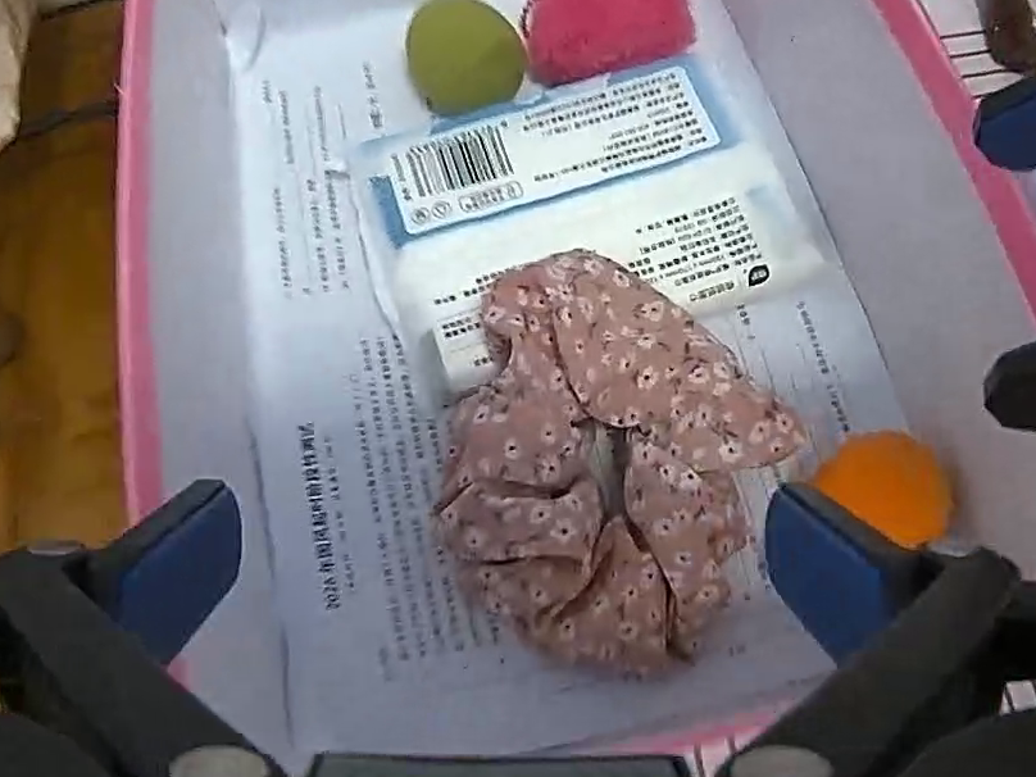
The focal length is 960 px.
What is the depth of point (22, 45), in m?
1.035
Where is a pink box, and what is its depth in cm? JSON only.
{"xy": [141, 150], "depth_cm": 22.8}
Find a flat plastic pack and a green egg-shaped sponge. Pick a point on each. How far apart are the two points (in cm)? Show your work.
Flat plastic pack: pixel (578, 175), depth ≈ 31.0 cm
Green egg-shaped sponge: pixel (464, 53), depth ≈ 32.8 cm
Offset across the image ≈ 5.8 cm
Depth offset = 32.8 - 31.0 = 1.8 cm
Distance = √(offset across the image² + depth offset²) = √(5.8² + 1.8²) = 6.1 cm
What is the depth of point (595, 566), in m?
0.244
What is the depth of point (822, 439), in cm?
28.0
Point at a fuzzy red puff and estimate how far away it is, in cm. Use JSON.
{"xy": [609, 14], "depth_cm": 32.9}
